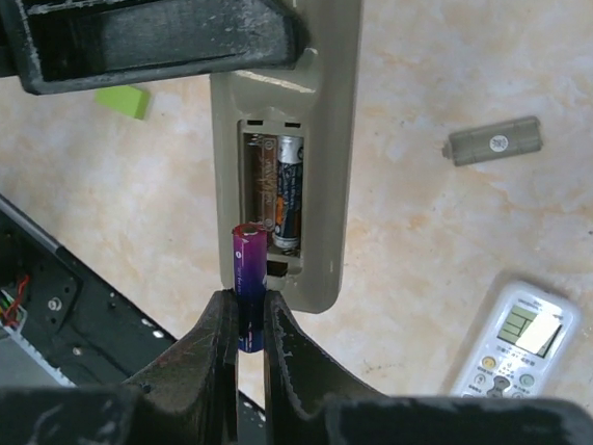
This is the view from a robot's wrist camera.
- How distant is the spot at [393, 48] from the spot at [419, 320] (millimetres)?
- 204 mm
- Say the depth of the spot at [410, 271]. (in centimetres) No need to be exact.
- 35 cm
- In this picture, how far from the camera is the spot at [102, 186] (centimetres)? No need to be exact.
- 43 cm
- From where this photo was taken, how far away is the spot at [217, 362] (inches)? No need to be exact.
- 3 in
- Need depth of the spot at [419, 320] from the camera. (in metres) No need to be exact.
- 0.35 m
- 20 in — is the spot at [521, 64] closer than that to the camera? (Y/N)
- Y
